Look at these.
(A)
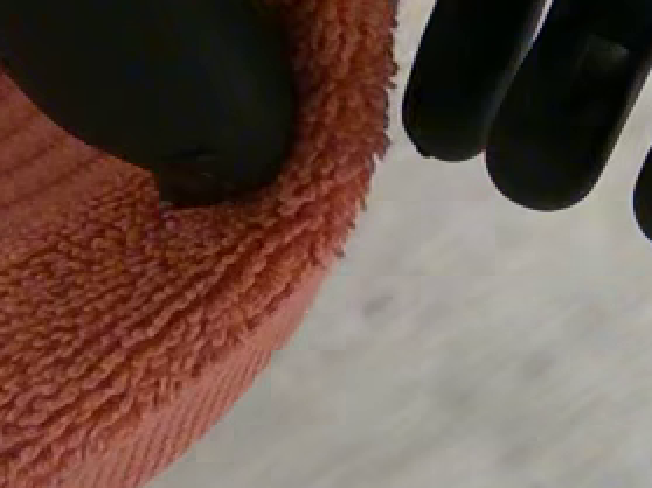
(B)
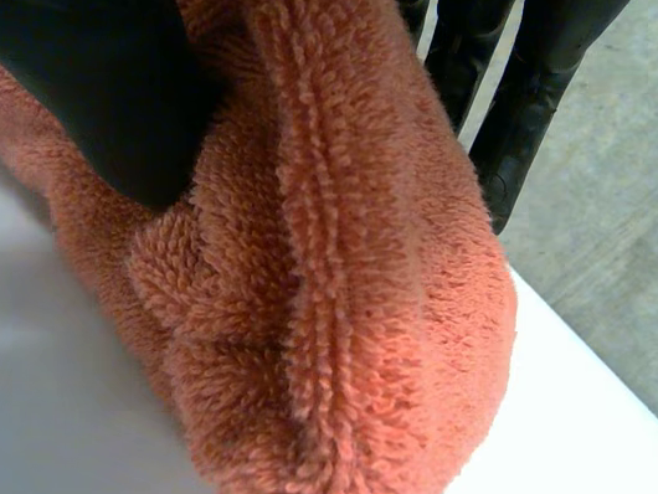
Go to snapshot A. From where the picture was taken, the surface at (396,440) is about 53.1 centimetres away.
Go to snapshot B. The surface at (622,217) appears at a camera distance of 54.1 centimetres.
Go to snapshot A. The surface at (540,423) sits 54.8 centimetres from the camera.
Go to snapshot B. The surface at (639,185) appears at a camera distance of 53.4 centimetres.
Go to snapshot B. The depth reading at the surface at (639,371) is 51.9 centimetres.
